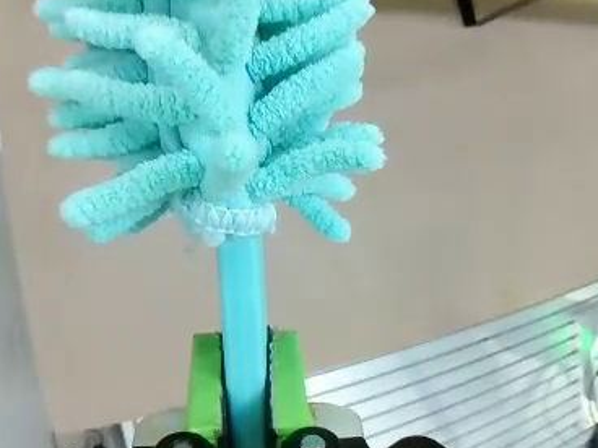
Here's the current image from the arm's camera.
nearest to cam (the point at 506,383|the point at 528,215): point at 528,215
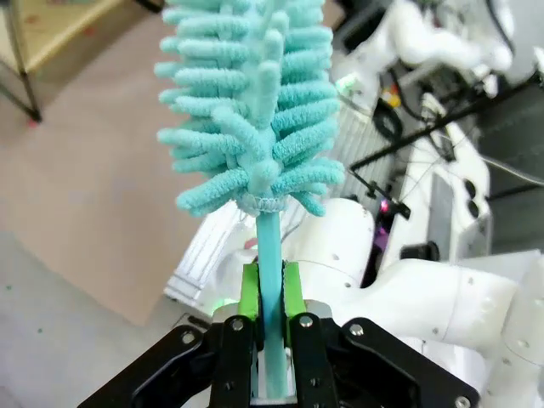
nearest to cam (the point at 76,393|the point at 200,95): point at 200,95
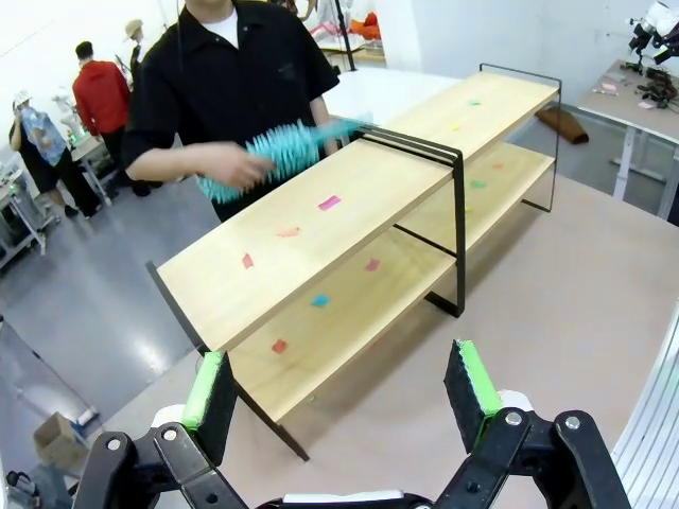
nearest to cam (the point at 530,107|the point at 309,282): point at 309,282
